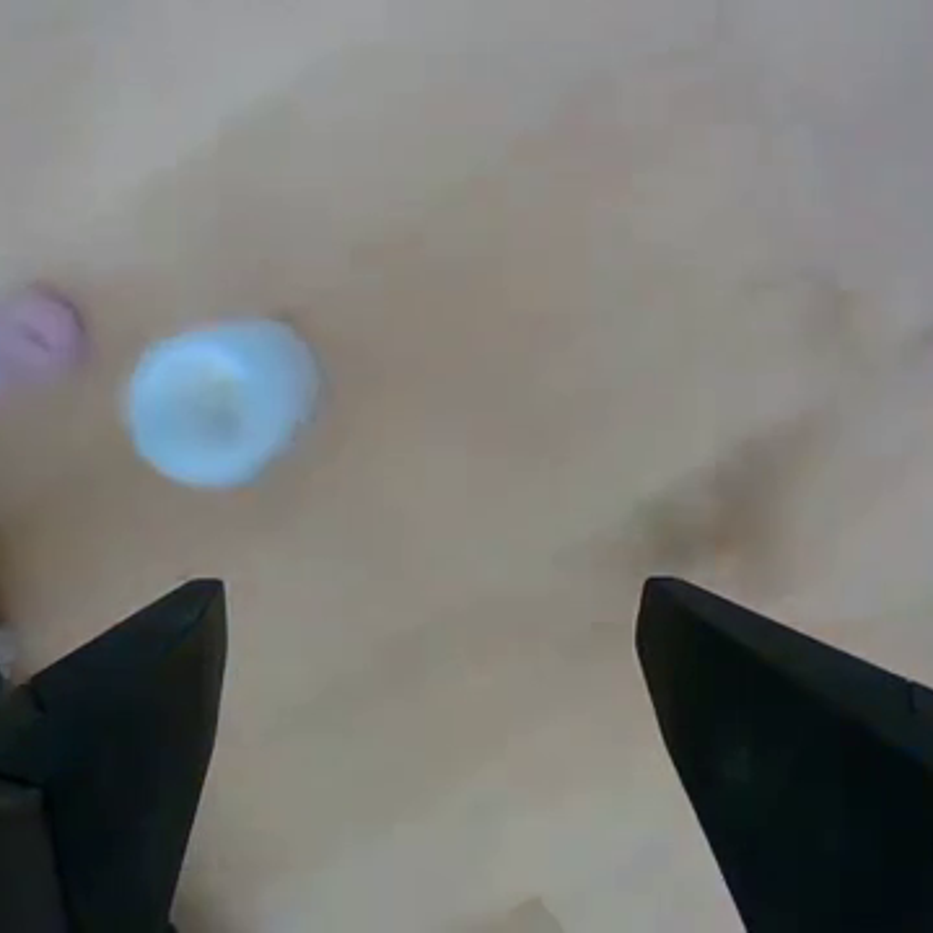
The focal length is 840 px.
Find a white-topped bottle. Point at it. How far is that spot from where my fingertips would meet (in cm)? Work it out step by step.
Where the fingertips would meet: pixel (427, 621), depth ≈ 11.0 cm
White-topped bottle: pixel (224, 384), depth ≈ 17.5 cm
Ahead = object depth - fingertip depth = 17.5 - 11.0 = 6.5 cm
Right of the fingertips ≈ -3.6 cm
Down from the fingertips ≈ -3.8 cm
Straight-line distance = √(ahead² + right² + down²) = √(6.5² + (-3.6)² + (-3.8)²) = 8.3 cm
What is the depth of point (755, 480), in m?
0.224
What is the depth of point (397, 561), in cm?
24.0
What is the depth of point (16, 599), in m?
0.254
